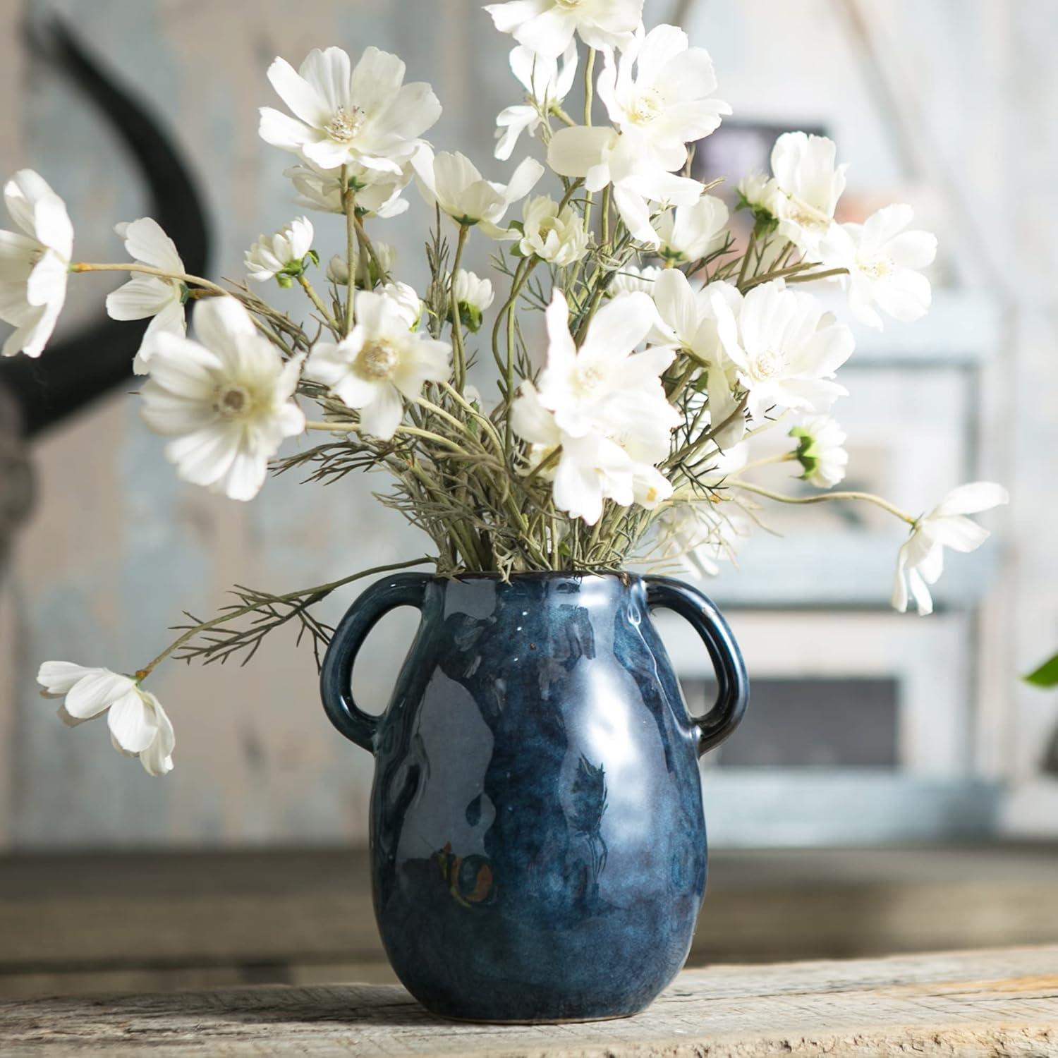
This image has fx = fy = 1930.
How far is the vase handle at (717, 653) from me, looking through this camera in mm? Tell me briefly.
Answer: 884 mm from the camera.
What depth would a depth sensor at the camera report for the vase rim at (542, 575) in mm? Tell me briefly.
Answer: 839 mm or so.
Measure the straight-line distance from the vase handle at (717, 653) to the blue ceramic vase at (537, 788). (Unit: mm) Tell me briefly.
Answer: About 122 mm, straight-line.
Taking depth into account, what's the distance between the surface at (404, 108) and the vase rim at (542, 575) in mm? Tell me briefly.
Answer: ~207 mm
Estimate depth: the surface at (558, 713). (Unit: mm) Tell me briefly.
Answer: 819 mm, roughly.
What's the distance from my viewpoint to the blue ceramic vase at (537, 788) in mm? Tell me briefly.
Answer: 810 mm from the camera.
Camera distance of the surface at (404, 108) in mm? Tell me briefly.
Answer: About 802 mm from the camera.
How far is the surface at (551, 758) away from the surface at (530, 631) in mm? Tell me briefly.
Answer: 56 mm or so.
